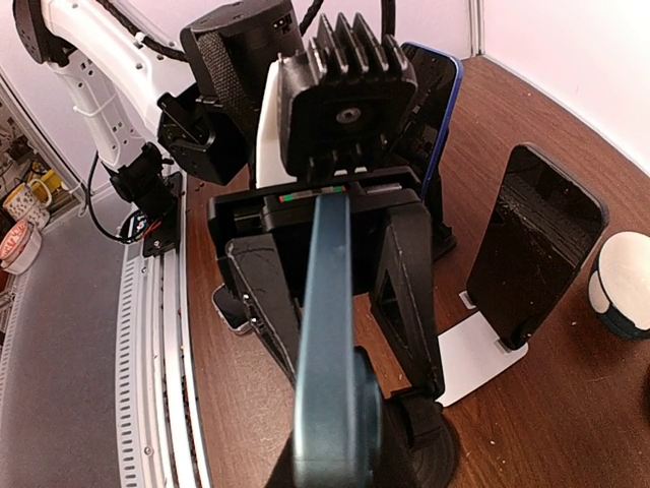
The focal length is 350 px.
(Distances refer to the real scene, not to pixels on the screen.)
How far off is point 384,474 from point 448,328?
0.970 feet

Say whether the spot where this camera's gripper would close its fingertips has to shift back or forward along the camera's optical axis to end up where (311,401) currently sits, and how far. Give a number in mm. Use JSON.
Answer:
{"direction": "back", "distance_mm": 30}

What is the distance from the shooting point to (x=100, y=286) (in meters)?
0.492

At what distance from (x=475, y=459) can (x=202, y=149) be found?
336mm

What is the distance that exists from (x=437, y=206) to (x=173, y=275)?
374 mm

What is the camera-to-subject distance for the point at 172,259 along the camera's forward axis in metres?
0.489

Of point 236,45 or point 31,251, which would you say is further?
point 31,251

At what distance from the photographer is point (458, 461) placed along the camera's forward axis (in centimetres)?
25.1

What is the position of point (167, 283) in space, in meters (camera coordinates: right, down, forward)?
(-0.238, 0.061, 0.463)

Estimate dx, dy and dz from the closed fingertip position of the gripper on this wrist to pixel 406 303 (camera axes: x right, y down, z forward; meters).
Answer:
(0.028, -0.030, 0.038)

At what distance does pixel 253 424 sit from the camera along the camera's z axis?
31.5 cm

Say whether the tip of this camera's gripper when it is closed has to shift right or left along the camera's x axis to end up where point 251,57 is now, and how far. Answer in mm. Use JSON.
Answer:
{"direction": "left", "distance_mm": 40}

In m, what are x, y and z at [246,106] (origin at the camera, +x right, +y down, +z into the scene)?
(-0.044, -0.071, 0.169)

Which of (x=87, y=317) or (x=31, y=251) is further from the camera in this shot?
(x=31, y=251)

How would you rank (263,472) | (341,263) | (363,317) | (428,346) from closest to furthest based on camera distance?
(341,263)
(428,346)
(263,472)
(363,317)

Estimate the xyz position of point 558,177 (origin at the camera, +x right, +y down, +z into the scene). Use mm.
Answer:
(119, -33, 150)

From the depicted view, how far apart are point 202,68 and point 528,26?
68.0cm

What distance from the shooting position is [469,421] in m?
0.271

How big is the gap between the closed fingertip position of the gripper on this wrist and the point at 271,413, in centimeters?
26.5

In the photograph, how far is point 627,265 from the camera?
27.6 cm

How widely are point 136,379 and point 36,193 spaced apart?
734 mm

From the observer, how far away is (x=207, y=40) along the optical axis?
14.0 cm

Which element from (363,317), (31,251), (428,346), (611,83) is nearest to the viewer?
(428,346)

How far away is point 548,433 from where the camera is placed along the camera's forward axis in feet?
0.786

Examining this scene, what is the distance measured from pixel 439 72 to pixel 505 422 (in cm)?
30.9

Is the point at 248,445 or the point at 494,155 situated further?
the point at 494,155

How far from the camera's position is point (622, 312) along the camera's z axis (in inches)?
8.97
